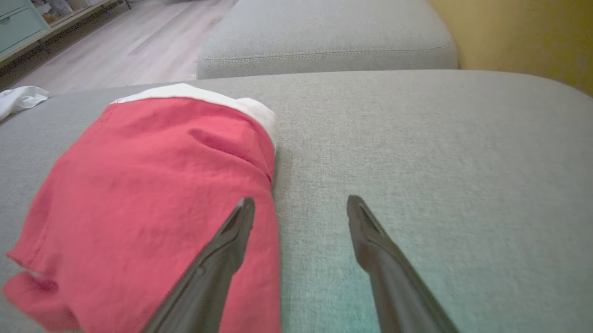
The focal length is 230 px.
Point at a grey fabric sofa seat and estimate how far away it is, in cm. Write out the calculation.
Location: (276, 36)
Opposite edges: (207, 40), (446, 30)
Size in pixels = sqrt((446 - 207)^2 + (40 - 30)^2) = 239 px
Real size ≈ 50.4 cm
Depth = focal length * real size / size in pixels = 230 * 50.4 / 239 = 48.5 cm
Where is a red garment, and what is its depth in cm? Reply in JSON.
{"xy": [147, 184], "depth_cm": 12.8}
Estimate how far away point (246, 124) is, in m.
0.161
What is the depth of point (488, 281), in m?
0.132
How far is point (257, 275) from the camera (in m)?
0.123
